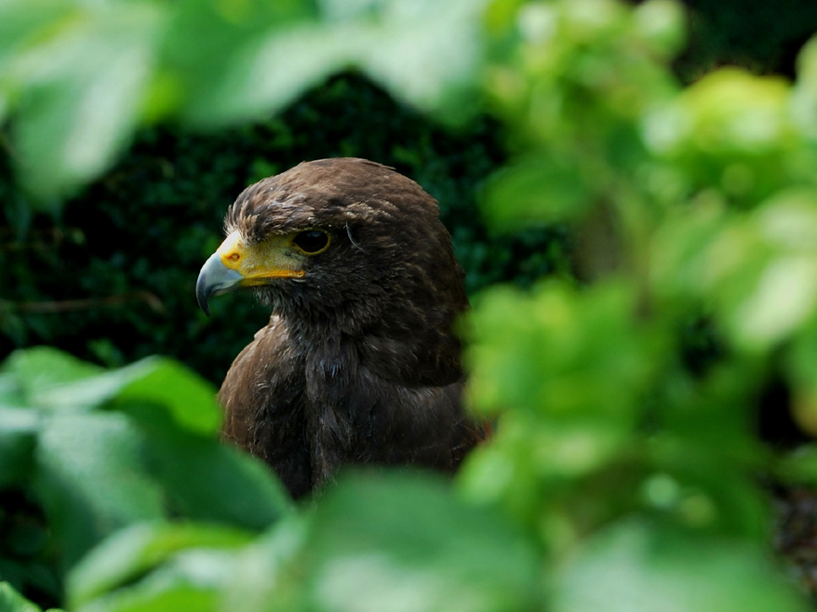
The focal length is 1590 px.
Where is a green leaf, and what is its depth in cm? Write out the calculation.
Position in the image: (414, 559)
Edges: (306, 540), (541, 578)
Apparent span = √((541 − 306)² + (578 − 540)²) = 238 px
Real span ≈ 6.0 cm
Distance = focal length × real span / apparent span = 1590 × 6.0 / 238 = 40.1 cm
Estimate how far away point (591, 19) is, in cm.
41.3
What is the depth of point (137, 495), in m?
0.447
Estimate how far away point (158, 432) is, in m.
0.454
